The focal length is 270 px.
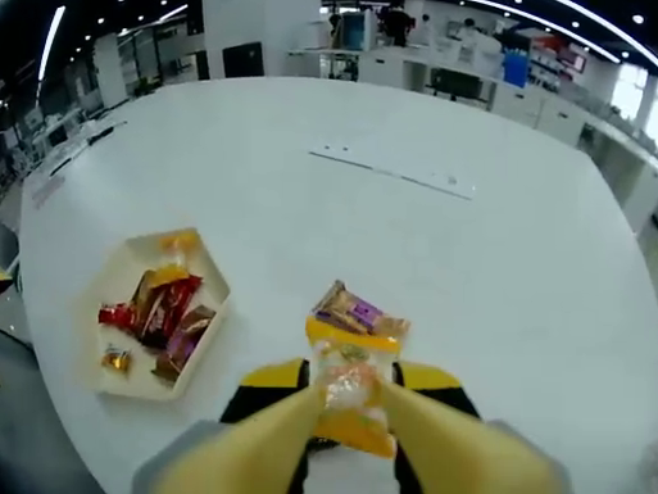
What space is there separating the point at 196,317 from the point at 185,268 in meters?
0.06

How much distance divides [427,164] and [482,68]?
2.01 metres

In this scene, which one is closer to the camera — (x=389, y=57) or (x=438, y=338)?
(x=438, y=338)

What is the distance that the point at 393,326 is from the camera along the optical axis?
0.716 feet

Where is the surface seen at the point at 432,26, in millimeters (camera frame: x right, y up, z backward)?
(2006, 4515, -3814)

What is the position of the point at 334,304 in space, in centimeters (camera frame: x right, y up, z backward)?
(0.4, -5.1, -23.7)

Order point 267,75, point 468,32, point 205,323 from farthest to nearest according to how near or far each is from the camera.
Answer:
point 468,32 → point 267,75 → point 205,323

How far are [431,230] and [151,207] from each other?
43.1 cm

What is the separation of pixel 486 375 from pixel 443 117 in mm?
661

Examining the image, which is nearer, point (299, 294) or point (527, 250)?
point (299, 294)

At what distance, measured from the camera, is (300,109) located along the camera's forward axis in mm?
653

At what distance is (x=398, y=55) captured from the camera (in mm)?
1742

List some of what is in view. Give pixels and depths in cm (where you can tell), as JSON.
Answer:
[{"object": "small wrapped snack", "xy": [355, 309], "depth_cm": 22.8}, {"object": "pale hexagonal tray", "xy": [126, 381]}, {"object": "long strip", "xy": [393, 170], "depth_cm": 42.0}]

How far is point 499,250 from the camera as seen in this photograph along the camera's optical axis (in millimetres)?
293

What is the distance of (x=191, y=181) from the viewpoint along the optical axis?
0.42 metres

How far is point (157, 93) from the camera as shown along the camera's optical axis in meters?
1.25

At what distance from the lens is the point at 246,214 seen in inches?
13.81

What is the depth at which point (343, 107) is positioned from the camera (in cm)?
65.9
